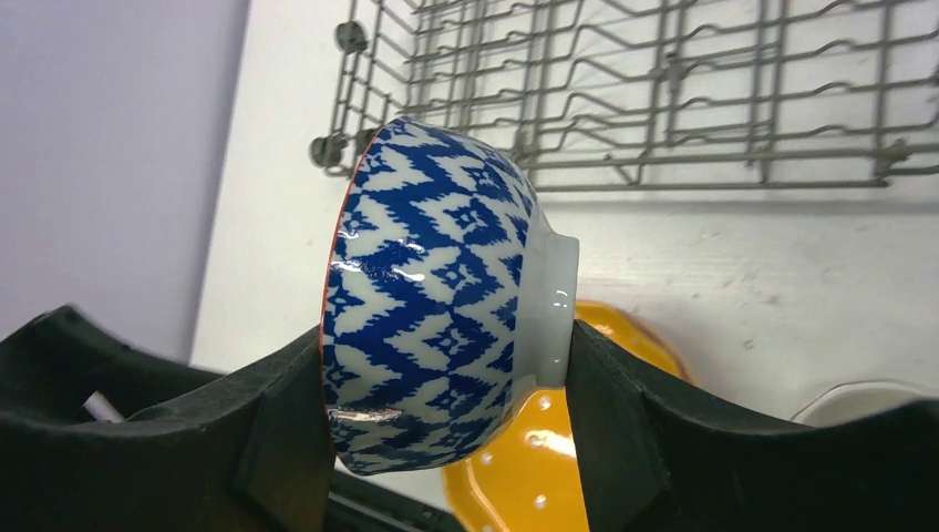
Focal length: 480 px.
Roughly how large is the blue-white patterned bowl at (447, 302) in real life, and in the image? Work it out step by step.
Actual size ≈ 9.0 cm
Edge pixels: (432, 465), (466, 138)
Size in pixels = √((466 - 432)² + (465 - 138)²) = 329 px
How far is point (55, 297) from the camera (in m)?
0.583
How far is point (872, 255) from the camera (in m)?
0.295
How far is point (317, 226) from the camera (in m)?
0.588
